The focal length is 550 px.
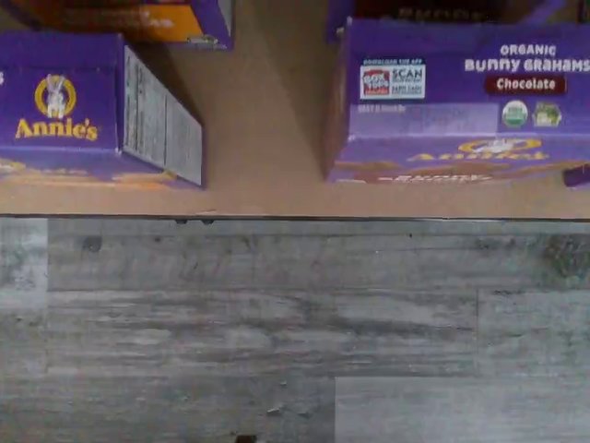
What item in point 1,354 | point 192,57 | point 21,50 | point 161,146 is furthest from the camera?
point 1,354

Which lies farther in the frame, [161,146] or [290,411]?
[290,411]

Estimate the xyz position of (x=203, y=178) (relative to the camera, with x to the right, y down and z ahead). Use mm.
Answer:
(-73, -39, 408)

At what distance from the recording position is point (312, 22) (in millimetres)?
414

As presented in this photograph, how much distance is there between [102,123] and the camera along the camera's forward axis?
0.703 feet

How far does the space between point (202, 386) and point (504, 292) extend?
27.5cm

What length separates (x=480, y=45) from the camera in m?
0.211

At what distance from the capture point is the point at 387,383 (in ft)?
1.590

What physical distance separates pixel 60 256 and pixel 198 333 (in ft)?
0.448

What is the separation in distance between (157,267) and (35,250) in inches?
4.13

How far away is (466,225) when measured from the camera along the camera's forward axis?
1.592ft

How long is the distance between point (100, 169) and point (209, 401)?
282 mm

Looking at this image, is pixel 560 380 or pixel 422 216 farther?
pixel 560 380

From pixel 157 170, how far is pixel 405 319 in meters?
0.285

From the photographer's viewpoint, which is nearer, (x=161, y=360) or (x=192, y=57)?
(x=192, y=57)

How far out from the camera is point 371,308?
1.591ft

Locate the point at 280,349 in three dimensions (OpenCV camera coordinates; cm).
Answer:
(-1.9, 10.2, 48.4)

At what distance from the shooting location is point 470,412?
0.485m

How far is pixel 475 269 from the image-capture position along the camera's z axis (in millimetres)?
485

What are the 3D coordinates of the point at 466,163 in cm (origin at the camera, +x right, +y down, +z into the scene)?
(8.6, -3.5, 29.1)

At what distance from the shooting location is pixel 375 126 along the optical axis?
214 millimetres

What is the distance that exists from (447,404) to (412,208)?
186 mm

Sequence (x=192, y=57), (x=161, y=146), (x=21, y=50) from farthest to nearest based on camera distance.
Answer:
(x=192, y=57), (x=161, y=146), (x=21, y=50)
